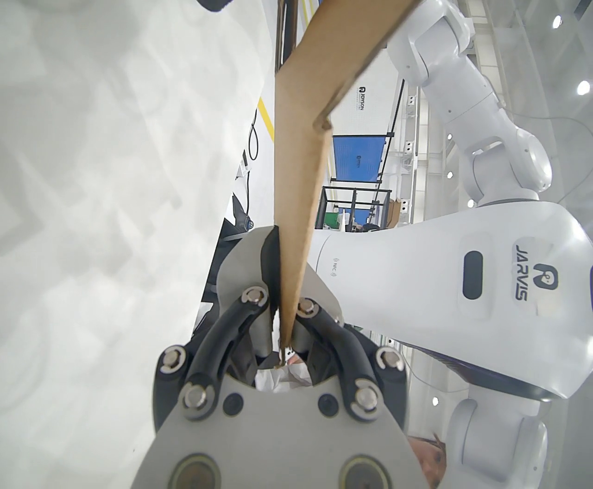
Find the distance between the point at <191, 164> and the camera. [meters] 0.309 meters.
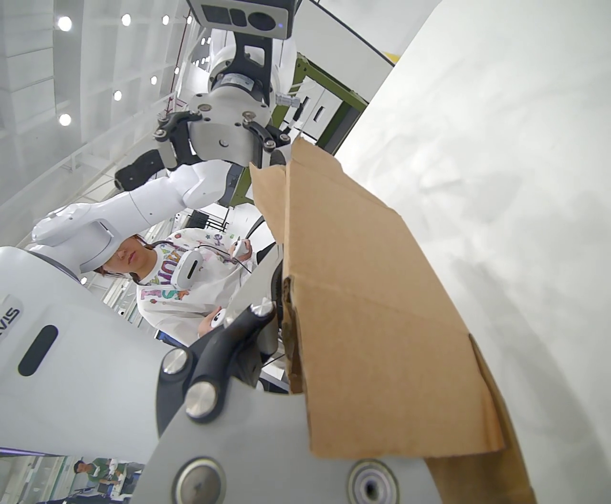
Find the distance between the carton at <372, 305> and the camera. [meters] 0.075 meters.
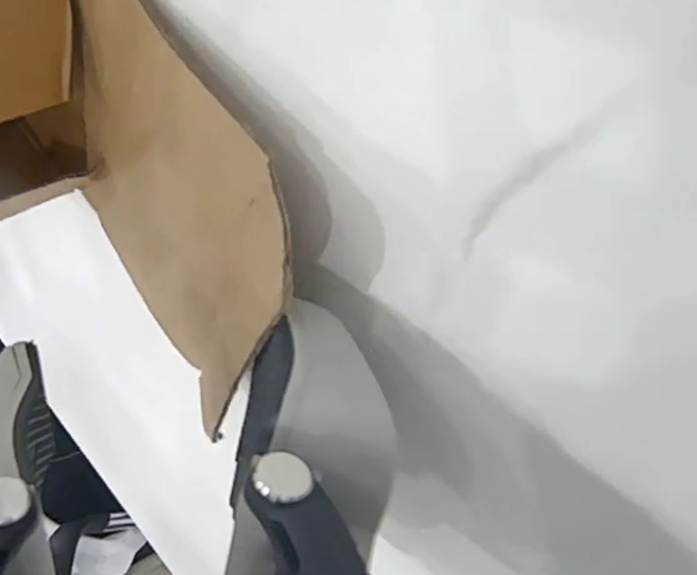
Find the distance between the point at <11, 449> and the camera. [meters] 0.084 meters.
